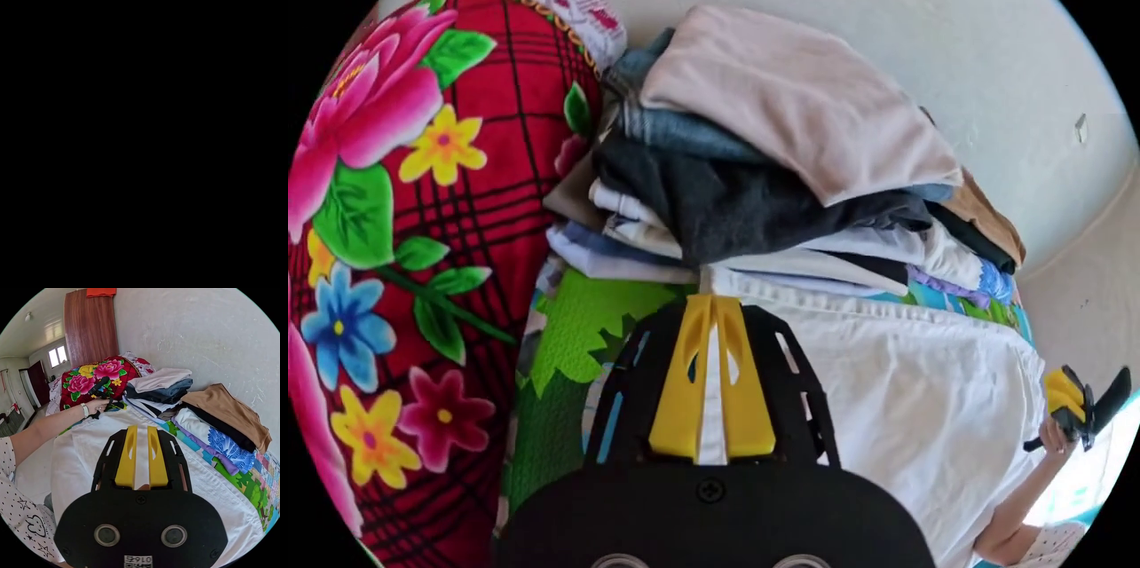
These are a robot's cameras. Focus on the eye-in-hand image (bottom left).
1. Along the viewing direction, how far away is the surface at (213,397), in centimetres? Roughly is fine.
44
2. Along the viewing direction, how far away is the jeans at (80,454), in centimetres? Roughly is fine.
43
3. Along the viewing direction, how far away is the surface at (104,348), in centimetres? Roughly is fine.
114
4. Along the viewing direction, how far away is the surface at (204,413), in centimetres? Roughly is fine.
39
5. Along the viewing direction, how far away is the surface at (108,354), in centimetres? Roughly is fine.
123
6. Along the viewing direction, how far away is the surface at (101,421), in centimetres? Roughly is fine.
60
